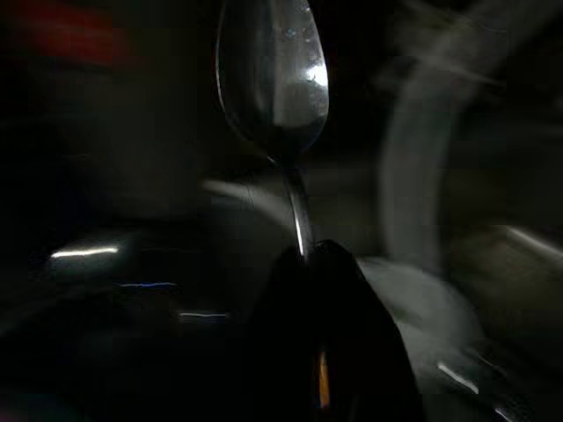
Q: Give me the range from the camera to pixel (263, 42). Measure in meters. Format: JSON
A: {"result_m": 0.112}
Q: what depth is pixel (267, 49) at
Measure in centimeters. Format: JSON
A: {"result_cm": 11.2}
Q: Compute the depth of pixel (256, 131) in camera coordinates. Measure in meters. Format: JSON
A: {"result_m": 0.119}
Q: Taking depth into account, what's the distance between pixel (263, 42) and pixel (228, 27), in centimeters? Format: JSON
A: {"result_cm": 1.2}
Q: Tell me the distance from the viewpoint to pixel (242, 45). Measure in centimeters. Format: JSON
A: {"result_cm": 11.2}
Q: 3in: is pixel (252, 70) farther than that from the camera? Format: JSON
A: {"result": true}
